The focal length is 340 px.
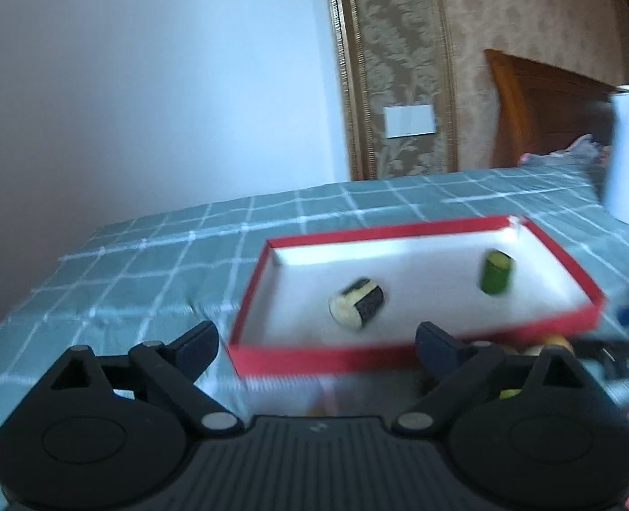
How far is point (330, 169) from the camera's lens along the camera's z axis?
0.967m

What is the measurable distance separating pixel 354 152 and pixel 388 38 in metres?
0.357

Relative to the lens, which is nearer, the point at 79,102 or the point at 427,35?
the point at 79,102

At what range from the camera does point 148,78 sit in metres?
0.711

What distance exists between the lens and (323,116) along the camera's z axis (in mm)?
904

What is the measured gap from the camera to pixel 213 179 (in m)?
0.878

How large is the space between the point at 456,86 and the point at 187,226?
983 millimetres

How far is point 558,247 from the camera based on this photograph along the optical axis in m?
0.291

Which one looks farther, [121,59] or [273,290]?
[121,59]

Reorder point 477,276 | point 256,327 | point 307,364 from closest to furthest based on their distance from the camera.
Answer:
point 307,364 < point 256,327 < point 477,276

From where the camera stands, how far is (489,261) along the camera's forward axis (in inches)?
11.50

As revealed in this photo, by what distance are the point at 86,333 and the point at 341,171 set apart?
2.544 feet

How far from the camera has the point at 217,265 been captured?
0.427m

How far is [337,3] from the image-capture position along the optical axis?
0.690 m

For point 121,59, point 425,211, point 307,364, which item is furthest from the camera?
point 121,59

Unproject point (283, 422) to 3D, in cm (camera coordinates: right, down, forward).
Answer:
(-0.6, 3.4, 6.2)

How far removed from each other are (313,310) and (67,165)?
84.3 cm

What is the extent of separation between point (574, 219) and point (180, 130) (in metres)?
0.909

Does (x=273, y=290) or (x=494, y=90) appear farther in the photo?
(x=494, y=90)

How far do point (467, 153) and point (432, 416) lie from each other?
1.230m

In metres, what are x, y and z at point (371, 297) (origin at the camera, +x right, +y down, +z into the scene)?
(0.050, 0.037, 0.285)

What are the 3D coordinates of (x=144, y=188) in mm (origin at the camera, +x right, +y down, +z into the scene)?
(-469, -181, 824)

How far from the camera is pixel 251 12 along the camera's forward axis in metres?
0.721
